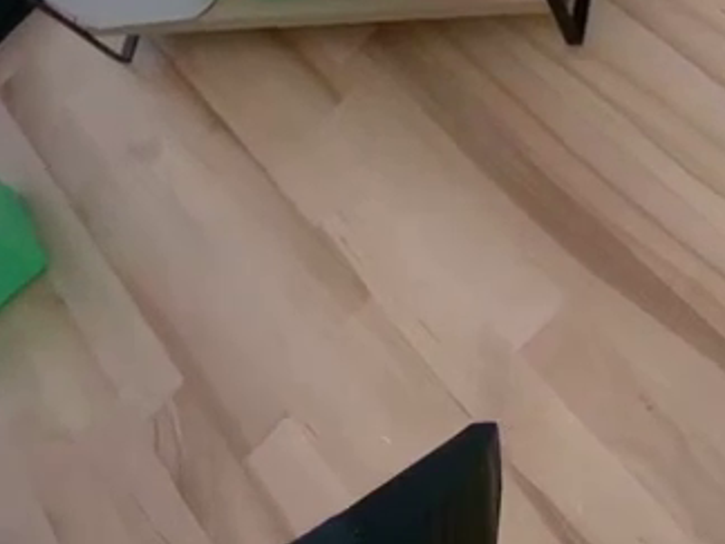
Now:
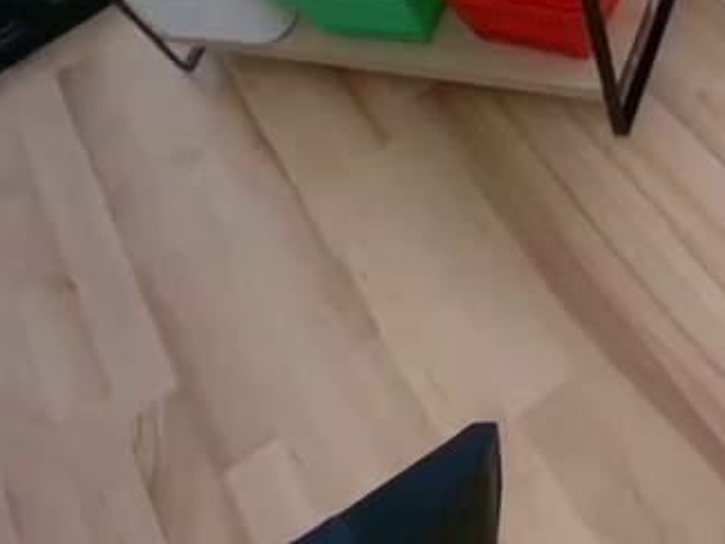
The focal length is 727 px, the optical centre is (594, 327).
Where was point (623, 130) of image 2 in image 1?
[576, 39]
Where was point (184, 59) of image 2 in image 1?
[120, 51]
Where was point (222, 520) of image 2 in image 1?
[254, 504]
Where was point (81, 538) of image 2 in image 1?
[123, 542]
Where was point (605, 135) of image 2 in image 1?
[558, 47]
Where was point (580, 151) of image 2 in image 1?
[536, 68]
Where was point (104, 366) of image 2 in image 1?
[108, 374]
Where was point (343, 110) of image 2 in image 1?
[289, 73]
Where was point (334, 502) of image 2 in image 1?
[356, 466]
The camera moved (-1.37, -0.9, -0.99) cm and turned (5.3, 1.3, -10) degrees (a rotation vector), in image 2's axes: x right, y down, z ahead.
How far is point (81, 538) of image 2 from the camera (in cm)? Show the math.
Same point in image 1: (123, 542)
Lens distortion: small
With the camera's turn undone = (123, 542) rotated by (-5.3, -1.3, 10) degrees = (48, 529)
Disparity in x = 48 - 81 = -33 px
Pixels from centre = 48 - 594 = -546 px
Depth = (focal length · move right - pixels from centre · move ahead) / disparity = (727 · (-1.37) - (-546) · (-0.99)) / (-33) = (-995.99 - 540.54) / (-33) = -1536.53 / (-33) = 46.6 cm
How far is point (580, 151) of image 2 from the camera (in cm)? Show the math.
Same point in image 1: (536, 68)
Lens distortion: small
With the camera's turn undone = (536, 68) rotated by (-5.3, -1.3, 10) degrees = (560, 134)
Disparity in x = 560 - 580 = -20 px
Pixels from centre = 560 - 594 = -34 px
Depth = (focal length · move right - pixels from centre · move ahead) / disparity = (727 · (-1.37) - (-34) · (-0.99)) / (-20) = (-995.99 - 33.66) / (-20) = -1029.65 / (-20) = 51.5 cm
